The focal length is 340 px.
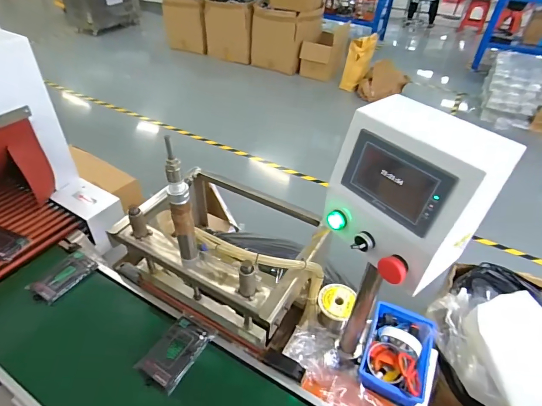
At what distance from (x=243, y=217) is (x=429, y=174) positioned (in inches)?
67.03

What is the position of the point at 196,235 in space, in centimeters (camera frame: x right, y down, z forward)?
(-13.4, 5.9, 61.2)

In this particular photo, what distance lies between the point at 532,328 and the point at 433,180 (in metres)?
0.853

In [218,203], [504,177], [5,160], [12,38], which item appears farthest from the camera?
[218,203]

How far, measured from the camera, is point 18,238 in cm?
89.5

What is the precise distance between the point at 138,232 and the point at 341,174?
421 mm

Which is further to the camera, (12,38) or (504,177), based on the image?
(12,38)

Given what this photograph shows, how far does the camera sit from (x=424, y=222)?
1.364ft

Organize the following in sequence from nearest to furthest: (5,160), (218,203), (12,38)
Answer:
(12,38)
(5,160)
(218,203)

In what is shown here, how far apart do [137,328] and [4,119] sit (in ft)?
2.107

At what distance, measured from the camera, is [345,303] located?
817mm

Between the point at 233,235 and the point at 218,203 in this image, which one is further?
the point at 218,203

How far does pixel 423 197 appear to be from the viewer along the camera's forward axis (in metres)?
0.411

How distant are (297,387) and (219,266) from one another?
28.6cm

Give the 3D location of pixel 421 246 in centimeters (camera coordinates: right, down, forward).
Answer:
(18.9, 5.5, 43.2)

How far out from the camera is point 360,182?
474mm

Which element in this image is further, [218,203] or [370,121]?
[218,203]

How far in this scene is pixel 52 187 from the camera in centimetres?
102.2

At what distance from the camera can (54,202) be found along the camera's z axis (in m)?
1.022

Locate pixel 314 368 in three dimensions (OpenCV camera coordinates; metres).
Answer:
(0.096, 0.366, 0.758)

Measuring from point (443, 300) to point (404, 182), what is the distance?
744 millimetres

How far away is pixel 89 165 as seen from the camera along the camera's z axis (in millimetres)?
1437

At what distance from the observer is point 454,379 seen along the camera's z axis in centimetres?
91.5
